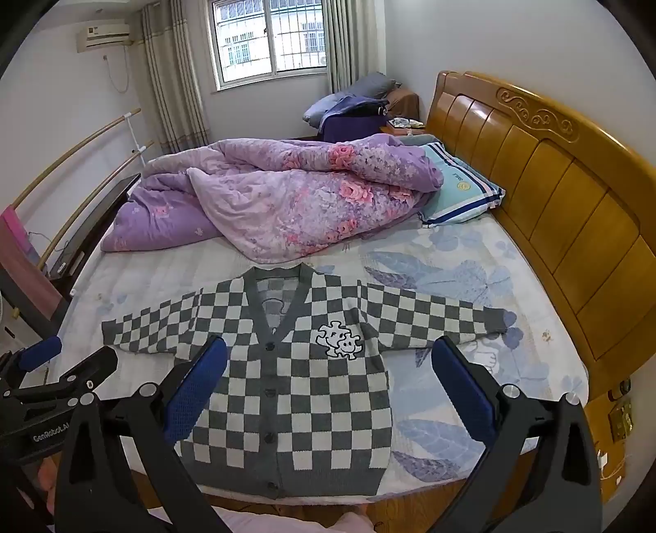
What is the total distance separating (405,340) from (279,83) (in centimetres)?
306.1

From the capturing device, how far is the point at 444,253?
32.94 inches

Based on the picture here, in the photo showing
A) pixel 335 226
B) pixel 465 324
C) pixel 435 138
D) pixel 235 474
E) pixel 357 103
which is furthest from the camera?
pixel 357 103

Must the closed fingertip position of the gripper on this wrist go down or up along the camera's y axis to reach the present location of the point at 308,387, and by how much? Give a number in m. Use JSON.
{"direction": "down", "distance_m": 0.249}

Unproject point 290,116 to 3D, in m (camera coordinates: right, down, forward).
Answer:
(-0.446, -1.867, 2.699)

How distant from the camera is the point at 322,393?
0.545 m

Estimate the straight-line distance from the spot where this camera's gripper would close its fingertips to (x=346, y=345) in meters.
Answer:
0.524

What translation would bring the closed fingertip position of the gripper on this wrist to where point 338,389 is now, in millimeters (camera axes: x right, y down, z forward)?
(27, 251, 420)

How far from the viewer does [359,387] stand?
1.798ft

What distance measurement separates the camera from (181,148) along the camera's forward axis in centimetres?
269.4

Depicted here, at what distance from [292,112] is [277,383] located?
119.98 inches

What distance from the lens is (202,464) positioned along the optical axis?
413 millimetres

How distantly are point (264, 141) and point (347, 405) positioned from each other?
1260mm

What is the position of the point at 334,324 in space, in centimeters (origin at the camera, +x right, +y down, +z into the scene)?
(2.0, 15.3, 67.3)

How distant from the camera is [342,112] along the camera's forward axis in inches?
72.78

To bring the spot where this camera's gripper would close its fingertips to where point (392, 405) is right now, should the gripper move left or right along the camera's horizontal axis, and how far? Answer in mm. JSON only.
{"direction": "right", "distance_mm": 155}

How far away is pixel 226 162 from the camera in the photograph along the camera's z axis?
1.338 m

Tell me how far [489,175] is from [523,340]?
2.475 ft

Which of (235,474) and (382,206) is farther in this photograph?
(382,206)

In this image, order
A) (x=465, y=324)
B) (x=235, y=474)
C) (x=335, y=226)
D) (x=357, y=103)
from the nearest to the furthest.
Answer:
(x=235, y=474) < (x=465, y=324) < (x=335, y=226) < (x=357, y=103)

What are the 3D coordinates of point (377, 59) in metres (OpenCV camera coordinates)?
(0.592, -2.448, 2.183)

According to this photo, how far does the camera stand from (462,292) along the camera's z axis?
0.717 m

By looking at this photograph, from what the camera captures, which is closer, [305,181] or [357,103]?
[305,181]

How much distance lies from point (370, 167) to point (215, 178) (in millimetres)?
673

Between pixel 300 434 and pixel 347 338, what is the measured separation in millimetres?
275

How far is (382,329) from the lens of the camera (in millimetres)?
651

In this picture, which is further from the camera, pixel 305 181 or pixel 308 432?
pixel 305 181
